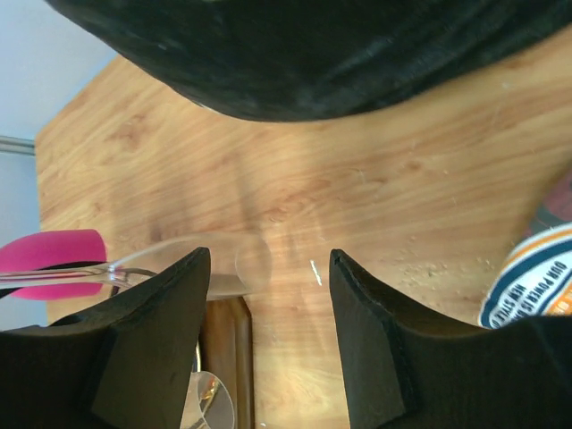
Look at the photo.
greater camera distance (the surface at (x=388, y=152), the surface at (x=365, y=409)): the surface at (x=388, y=152)
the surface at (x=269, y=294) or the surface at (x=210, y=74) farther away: the surface at (x=269, y=294)
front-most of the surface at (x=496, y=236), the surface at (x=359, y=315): the surface at (x=359, y=315)
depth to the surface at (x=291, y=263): 36.0 centimeters
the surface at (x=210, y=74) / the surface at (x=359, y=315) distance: 14.9 centimeters
